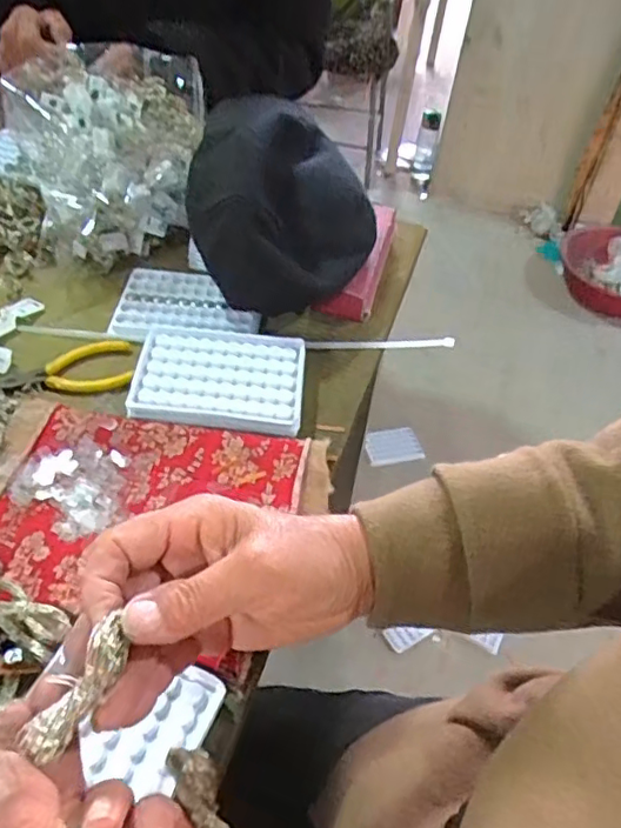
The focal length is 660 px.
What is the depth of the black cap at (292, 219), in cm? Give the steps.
Edges: (276, 97), (276, 316)
Real span across the view ~ 19.8 cm
Span in pixels = 316 - 97 = 219 px
Distance from the camera = focal length * real span / span in pixels = 660 * 19.8 / 219 = 59.7 cm
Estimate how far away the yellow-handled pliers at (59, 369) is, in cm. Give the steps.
Edges: (0, 386), (132, 371)
Real span across the view ~ 11.0 cm
Span in pixels = sqrt((132 - 0)**2 + (386 - 371)**2) = 133 px
Distance from the camera = focal length * real span / span in pixels = 660 * 11.0 / 133 = 54.6 cm
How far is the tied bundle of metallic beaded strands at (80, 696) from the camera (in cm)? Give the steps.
Edges: (122, 609), (20, 752)
Real span across the view ~ 6.5 cm
Span in pixels = sqrt((122 - 20)**2 + (752 - 609)**2) = 176 px
Distance from the camera = focal length * real span / span in pixels = 660 * 6.5 / 176 = 24.4 cm
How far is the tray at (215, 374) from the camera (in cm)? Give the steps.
Edges: (133, 373), (303, 389)
Real span across the view ~ 13.6 cm
Span in pixels = sqrt((303 - 133)**2 + (389 - 373)**2) = 171 px
Distance from the camera = focal length * real span / span in pixels = 660 * 13.6 / 171 = 52.5 cm
